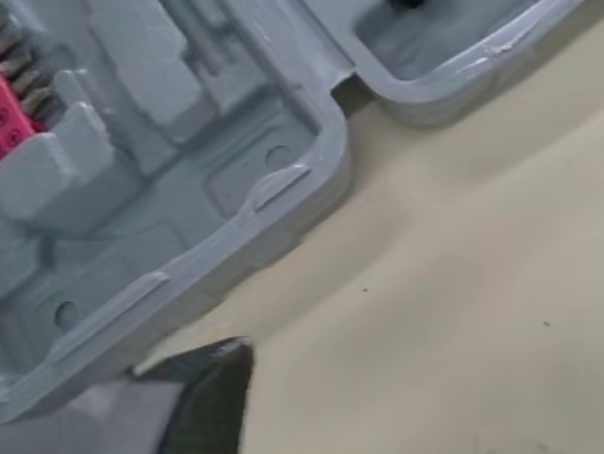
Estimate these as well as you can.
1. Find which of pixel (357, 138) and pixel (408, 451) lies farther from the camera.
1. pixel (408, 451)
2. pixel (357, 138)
2
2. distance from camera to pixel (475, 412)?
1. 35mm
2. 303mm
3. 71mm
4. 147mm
4
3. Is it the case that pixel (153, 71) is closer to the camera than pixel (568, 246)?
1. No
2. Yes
1
